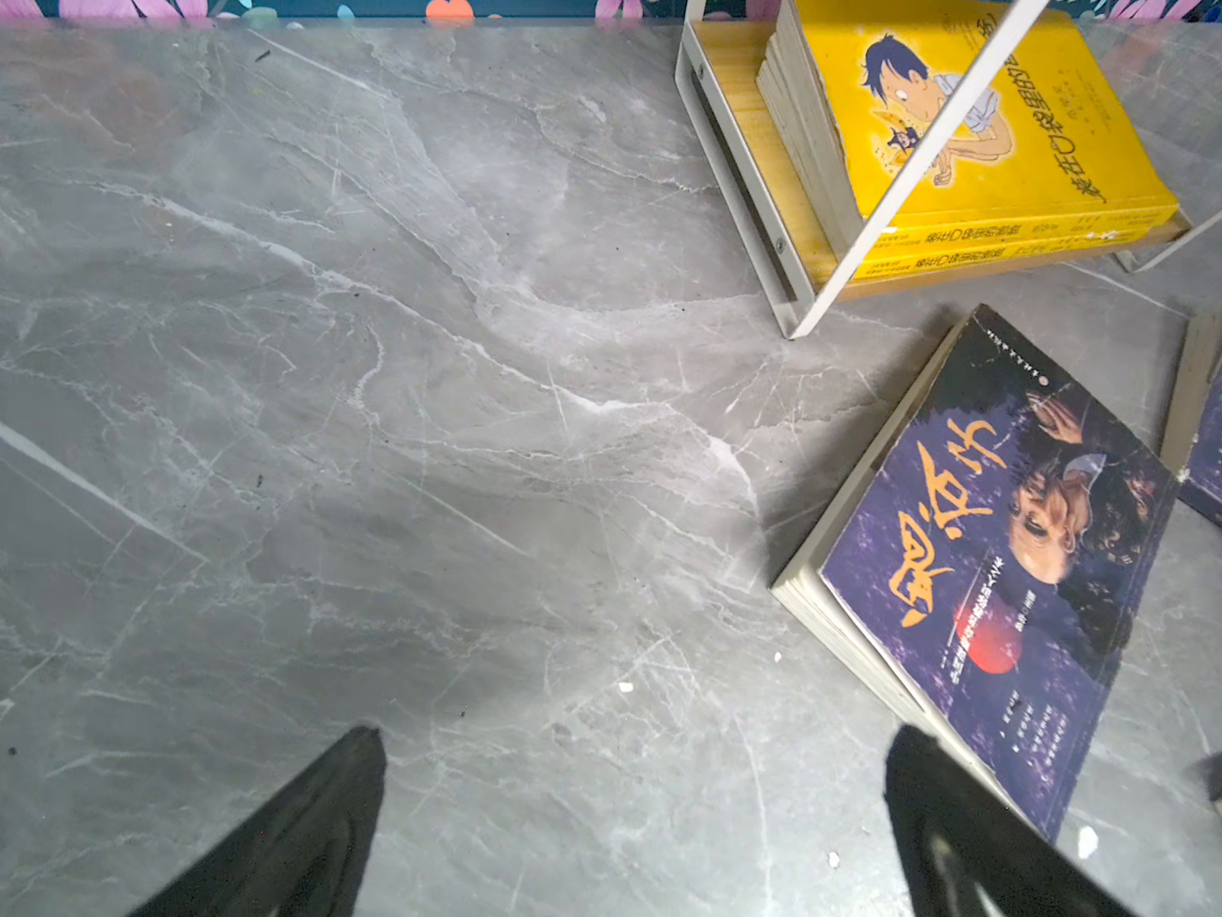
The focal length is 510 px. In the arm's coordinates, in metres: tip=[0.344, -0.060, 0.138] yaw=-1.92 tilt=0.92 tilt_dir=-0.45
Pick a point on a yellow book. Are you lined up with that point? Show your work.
Yellow book: at (1062, 143)
Where the gripper would land, going straight down: (589, 743)
Error right in the image ≈ 0.256 m
Error up in the image ≈ 0.286 m
Image right, in the arm's axes = (cos(yaw), sin(yaw)) = (cos(-1.92), sin(-1.92)) = (-0.342, -0.940)
Image up, in the arm's axes = (-sin(yaw), cos(yaw)) = (0.940, -0.342)
Move = error right * image right + error up * image up = 0.256 * (-0.342, -0.940) + 0.286 * (0.940, -0.342) = (0.181, -0.338) m
Target = tip + move = (0.344, -0.060) + (0.181, -0.338) = (0.525, -0.398) m
Length of the move = sqrt(0.181^2 + (-0.338)^2) = 0.383 m
Lined up (within 0.02 m)? 0.383 >= 0.02, so no
